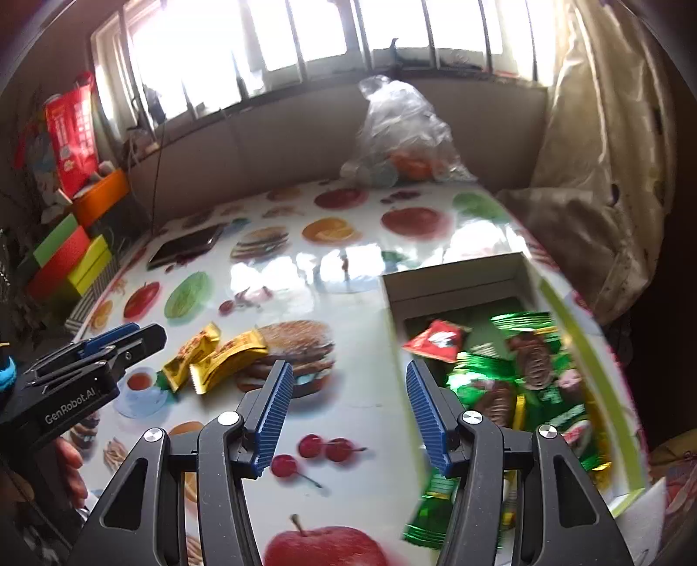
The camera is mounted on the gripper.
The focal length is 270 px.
[request] Quick one: depth of the spot at pixel (340, 178)? Reply in plain English.
[reply] Along the camera's viewing axis, the spot at pixel (340, 178) is 51.6 cm out.
[request] closest to cam between the spot at pixel (203, 232) and the spot at pixel (426, 223)? Reply in plain English.
[reply] Of the spot at pixel (203, 232) and the spot at pixel (426, 223), the lower depth value goes to the spot at pixel (426, 223).
[request] Check whether the spot at pixel (235, 173) lies at a greater depth than the spot at pixel (541, 232). Reply YES or NO.
[reply] YES
[request] At what distance from the camera does the spot at pixel (222, 405) appear? Reply in plain English.
[reply] Judging by eye, the spot at pixel (222, 405) is 19.9 cm from the camera.
[request] Estimate the distance between the camera and the spot at pixel (258, 452). Reply in plain English.
[reply] The spot at pixel (258, 452) sits 6.8 cm from the camera.
